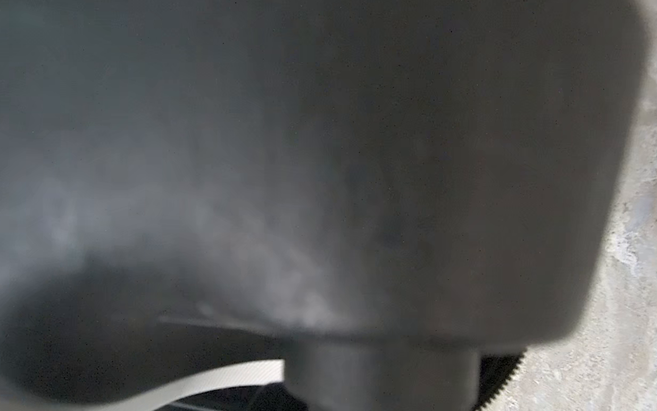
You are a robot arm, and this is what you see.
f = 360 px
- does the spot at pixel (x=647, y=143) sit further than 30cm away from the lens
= no
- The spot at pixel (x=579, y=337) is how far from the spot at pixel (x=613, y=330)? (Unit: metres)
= 0.019
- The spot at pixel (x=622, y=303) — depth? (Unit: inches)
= 7.6
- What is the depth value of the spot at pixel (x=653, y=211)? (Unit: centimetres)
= 19.6
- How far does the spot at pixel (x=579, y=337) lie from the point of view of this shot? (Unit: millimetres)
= 196
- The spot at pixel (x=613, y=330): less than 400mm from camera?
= yes
